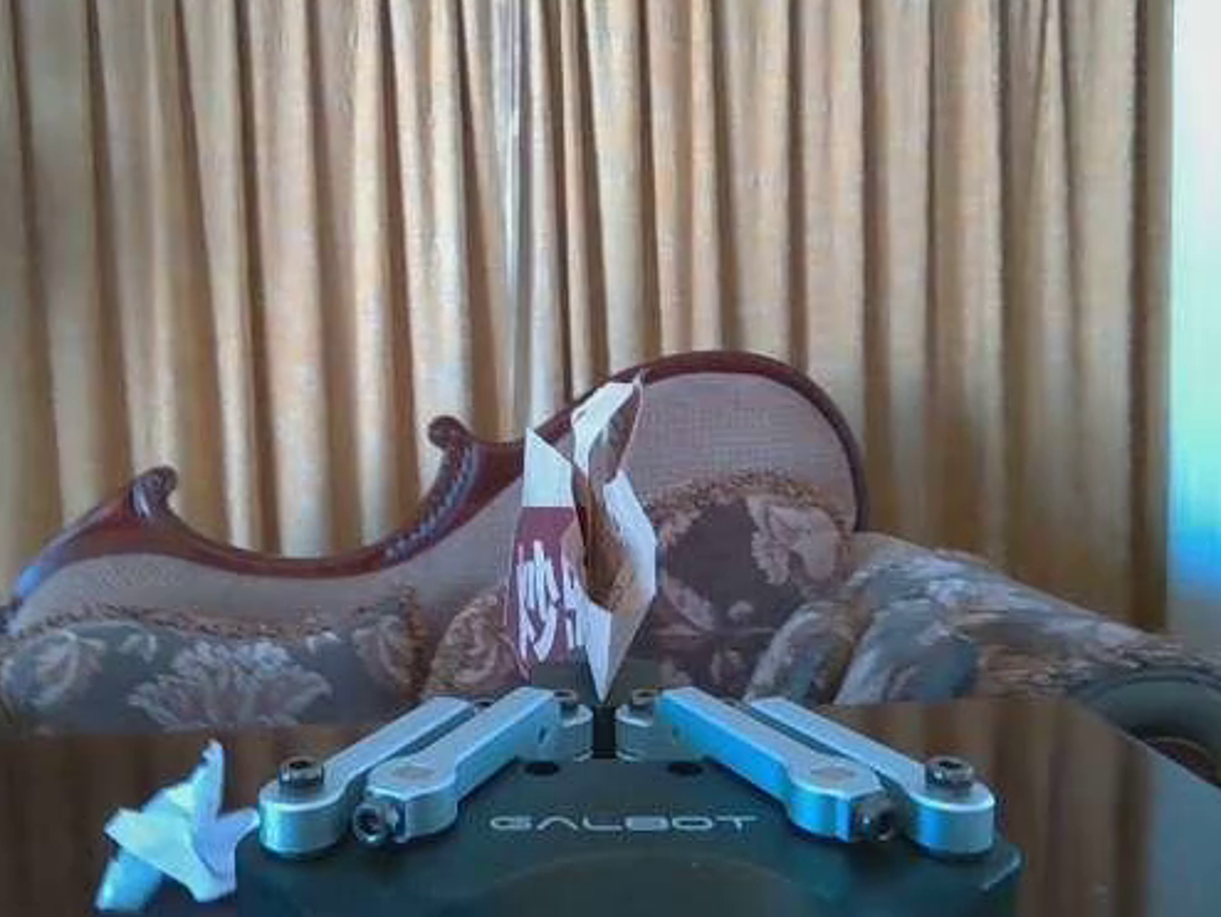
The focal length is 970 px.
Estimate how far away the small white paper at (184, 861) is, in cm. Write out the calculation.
Actual span ≈ 5.4 cm
Edge pixels: (143, 807), (212, 898)
Apparent span = √((212 − 143)² + (898 − 807)²) = 114 px
Depth = focal length × actual span ÷ apparent span = 970 × 5.4 ÷ 114 = 45.9 cm
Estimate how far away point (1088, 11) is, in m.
2.408
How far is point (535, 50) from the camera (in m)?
2.338
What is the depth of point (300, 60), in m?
2.311
